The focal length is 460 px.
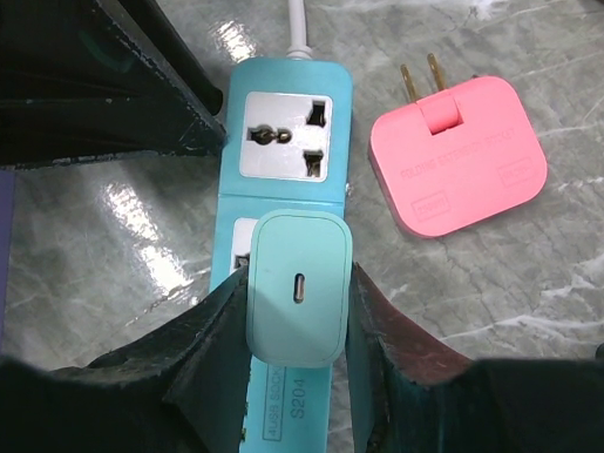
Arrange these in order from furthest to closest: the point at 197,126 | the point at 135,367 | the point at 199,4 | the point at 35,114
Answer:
the point at 199,4
the point at 197,126
the point at 35,114
the point at 135,367

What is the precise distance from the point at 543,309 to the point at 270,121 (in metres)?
0.140

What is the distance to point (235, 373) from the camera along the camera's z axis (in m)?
0.117

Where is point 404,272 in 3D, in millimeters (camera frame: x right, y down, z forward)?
(45, 20, 201)

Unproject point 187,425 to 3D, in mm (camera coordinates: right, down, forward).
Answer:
(-19, 33, 76)

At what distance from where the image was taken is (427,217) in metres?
0.185

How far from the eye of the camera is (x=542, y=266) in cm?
19.7

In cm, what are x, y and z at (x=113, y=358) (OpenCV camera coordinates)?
(-3.2, 2.2, 7.8)

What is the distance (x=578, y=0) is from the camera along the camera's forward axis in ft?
0.667

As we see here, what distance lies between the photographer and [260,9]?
8.37 inches

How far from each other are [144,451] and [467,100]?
175mm

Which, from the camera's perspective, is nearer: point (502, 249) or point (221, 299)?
point (221, 299)

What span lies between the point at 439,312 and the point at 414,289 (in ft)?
0.048

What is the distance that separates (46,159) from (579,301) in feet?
0.698

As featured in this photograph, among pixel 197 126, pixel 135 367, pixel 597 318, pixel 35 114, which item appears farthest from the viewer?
pixel 597 318

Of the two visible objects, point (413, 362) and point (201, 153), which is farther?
point (201, 153)

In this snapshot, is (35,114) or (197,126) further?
(197,126)

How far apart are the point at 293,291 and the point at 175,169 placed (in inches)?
4.34

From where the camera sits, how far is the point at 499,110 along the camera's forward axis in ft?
0.613

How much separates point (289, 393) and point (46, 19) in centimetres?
14.0

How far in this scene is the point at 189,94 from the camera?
154 mm

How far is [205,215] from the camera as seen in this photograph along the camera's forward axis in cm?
20.8

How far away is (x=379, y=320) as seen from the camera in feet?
0.318
